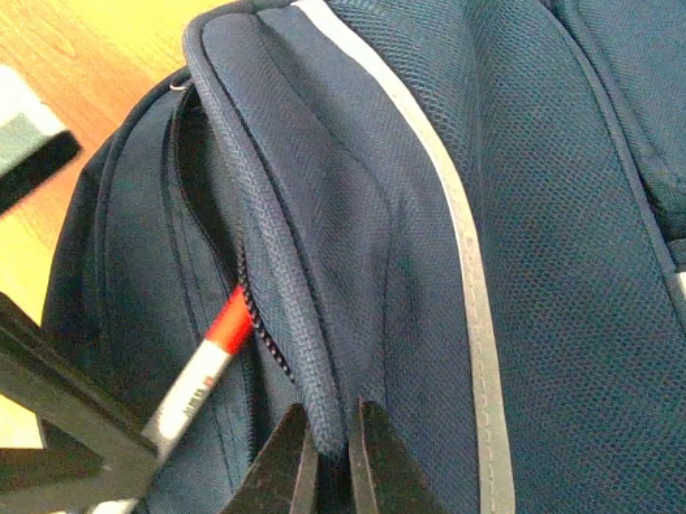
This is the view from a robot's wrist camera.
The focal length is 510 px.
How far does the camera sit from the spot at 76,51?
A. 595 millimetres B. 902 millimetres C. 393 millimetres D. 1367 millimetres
C.
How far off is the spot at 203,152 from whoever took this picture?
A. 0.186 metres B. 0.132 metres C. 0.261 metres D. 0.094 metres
A.
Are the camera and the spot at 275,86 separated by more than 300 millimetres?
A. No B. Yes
A.
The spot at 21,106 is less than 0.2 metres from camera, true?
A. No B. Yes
B.
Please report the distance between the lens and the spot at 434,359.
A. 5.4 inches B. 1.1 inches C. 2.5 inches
A.
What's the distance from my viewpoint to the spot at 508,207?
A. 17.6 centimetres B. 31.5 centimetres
A.
